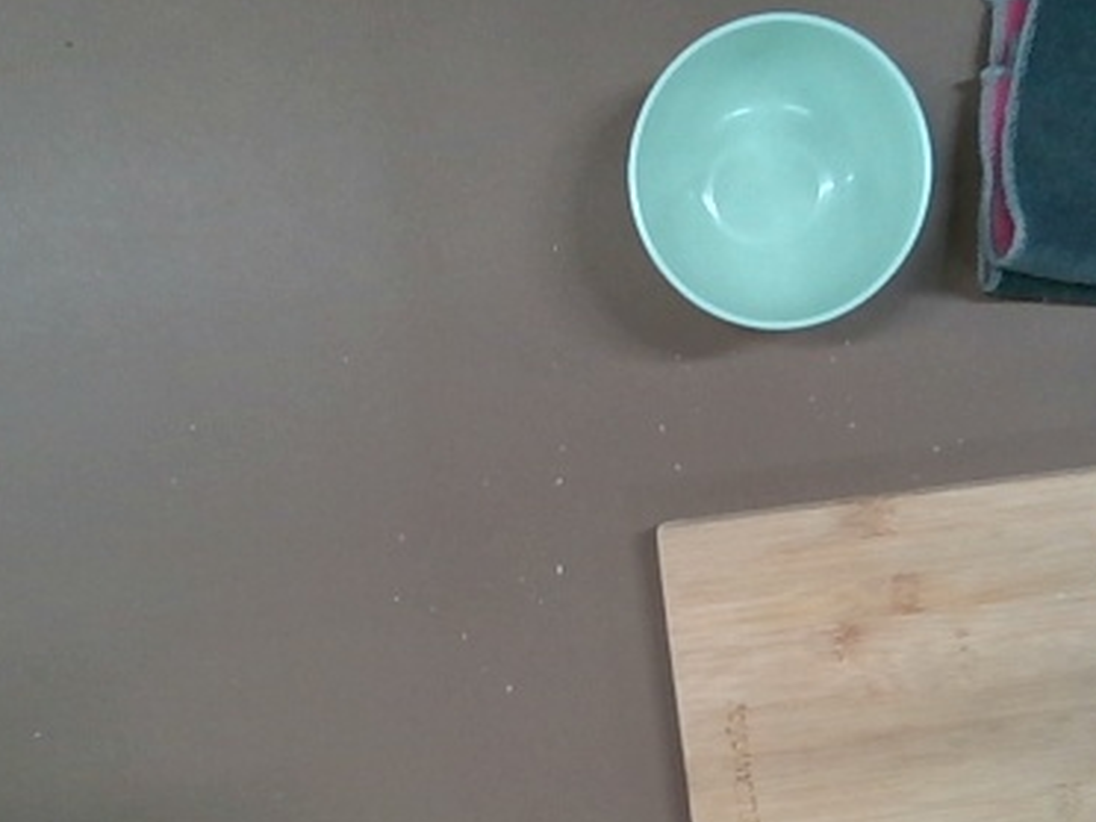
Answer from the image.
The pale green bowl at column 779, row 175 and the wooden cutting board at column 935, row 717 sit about 25.6 centimeters from each other.
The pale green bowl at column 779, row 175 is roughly 11.9 centimeters across.
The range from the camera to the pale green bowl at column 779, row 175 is 48.8 centimeters.
